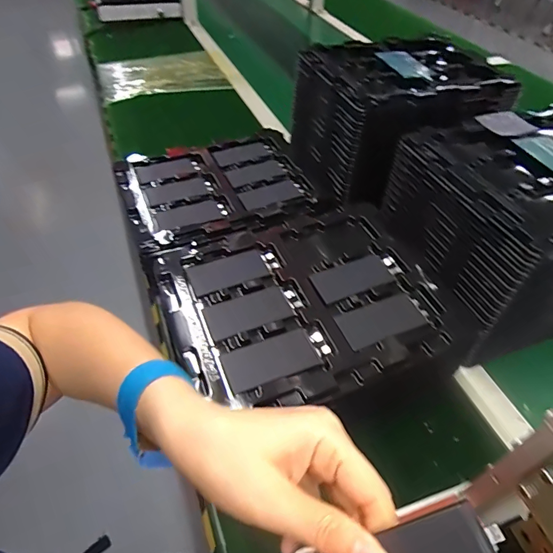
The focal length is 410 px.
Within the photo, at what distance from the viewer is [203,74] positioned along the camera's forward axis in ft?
3.449

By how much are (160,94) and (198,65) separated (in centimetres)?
15.3

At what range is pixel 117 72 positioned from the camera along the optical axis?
3.633ft

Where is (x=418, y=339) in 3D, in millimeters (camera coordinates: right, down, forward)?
(134, 59, 389)

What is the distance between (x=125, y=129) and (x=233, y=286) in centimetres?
82.4

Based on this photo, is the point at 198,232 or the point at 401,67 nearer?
the point at 198,232

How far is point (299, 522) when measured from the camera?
18.8 centimetres

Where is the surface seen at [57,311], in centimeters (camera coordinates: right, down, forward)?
(-18.2, 2.9, 34.3)

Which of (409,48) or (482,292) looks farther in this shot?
(409,48)

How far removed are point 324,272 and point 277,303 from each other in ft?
0.213

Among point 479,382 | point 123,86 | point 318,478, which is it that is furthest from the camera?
point 123,86

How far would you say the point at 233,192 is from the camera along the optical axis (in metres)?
0.586

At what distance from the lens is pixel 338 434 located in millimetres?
208

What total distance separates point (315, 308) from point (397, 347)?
3.45 inches

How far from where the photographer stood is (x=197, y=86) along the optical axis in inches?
40.73

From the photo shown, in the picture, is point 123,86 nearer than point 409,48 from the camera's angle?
No

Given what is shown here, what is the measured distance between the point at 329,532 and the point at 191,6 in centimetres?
147.8

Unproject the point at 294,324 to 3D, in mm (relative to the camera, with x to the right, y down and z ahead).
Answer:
(18, 47, 404)

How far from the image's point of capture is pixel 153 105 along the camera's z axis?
1.037m

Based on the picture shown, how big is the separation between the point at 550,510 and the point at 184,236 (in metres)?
0.440

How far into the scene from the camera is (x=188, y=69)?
1.076m

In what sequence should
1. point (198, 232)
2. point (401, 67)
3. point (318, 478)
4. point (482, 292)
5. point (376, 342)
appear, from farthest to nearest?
point (401, 67) > point (198, 232) > point (482, 292) > point (376, 342) > point (318, 478)

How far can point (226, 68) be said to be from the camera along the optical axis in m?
1.077
